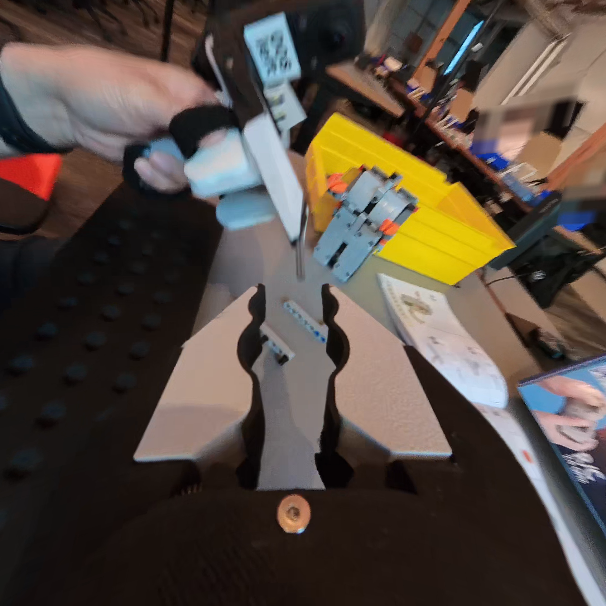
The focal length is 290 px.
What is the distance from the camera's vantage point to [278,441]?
19.4 centimetres

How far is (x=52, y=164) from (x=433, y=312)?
1435 mm

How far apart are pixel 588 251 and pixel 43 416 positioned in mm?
2897

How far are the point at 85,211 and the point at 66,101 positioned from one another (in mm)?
1275

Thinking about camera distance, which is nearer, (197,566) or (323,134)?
(197,566)

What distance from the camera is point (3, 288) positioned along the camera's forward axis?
0.268 metres

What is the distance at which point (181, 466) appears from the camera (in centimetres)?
6.0

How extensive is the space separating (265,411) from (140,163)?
19.0cm

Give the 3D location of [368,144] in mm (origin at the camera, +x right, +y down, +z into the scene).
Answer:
(114, -274, 514)

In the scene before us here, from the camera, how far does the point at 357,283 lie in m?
0.374

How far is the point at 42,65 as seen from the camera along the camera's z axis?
0.174m

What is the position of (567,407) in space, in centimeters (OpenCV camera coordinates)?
(27.4, 10.9, 29.9)

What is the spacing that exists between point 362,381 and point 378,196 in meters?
0.261

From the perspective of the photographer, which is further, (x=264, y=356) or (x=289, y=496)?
(x=264, y=356)

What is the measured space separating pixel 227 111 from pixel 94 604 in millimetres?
197

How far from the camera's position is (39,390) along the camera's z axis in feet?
0.451

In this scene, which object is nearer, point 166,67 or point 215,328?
point 215,328

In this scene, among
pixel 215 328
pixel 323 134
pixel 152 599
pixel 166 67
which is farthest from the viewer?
pixel 323 134

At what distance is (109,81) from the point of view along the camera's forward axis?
17.3cm

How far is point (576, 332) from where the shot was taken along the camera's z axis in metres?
3.001

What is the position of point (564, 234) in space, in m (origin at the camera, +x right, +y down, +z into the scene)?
(1.696, -0.434, 1.915)

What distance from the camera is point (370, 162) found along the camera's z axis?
1.752ft

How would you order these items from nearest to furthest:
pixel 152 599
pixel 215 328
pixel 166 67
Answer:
pixel 152 599 → pixel 215 328 → pixel 166 67
